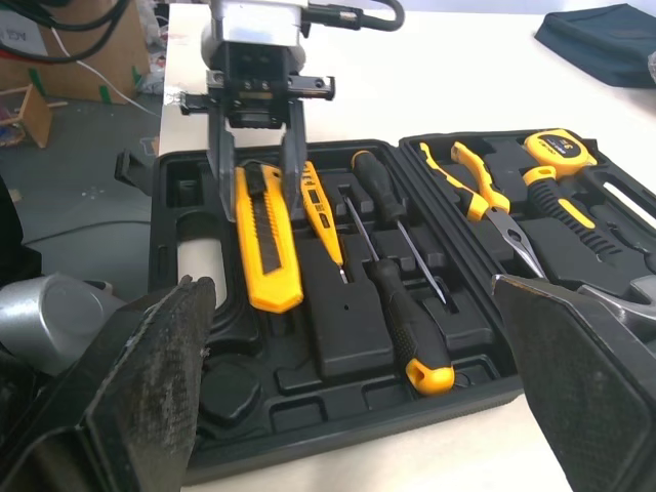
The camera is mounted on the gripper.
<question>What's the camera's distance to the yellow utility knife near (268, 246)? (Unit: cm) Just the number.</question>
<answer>21.2</answer>
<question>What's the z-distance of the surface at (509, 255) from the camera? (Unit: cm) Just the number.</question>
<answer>26.1</answer>
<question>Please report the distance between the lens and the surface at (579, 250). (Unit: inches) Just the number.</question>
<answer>10.3</answer>
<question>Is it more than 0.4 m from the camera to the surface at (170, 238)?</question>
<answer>No</answer>
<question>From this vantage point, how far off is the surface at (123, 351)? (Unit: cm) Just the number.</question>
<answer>6.0</answer>
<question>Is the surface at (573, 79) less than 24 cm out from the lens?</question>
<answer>No</answer>
